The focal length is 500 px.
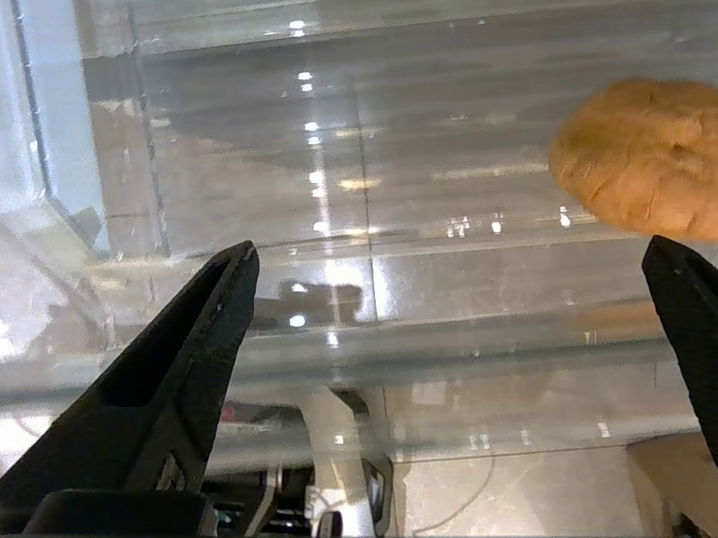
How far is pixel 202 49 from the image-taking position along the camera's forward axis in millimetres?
302

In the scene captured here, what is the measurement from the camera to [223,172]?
309 millimetres

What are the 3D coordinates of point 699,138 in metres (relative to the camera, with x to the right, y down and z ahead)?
(0.124, -0.048, 0.171)

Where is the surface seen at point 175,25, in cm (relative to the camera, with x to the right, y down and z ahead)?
(-10.5, -14.1, 30.2)

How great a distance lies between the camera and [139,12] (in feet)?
0.99

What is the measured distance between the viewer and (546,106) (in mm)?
279

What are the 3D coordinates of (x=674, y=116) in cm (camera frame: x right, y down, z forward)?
(11.5, -5.6, 17.1)

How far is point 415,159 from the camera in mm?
300

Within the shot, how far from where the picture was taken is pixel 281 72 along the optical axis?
0.30m

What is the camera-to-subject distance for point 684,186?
17.3 centimetres

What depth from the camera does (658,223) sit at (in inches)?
7.15

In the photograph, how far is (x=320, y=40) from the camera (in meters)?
0.29

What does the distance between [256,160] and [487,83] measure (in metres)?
0.14
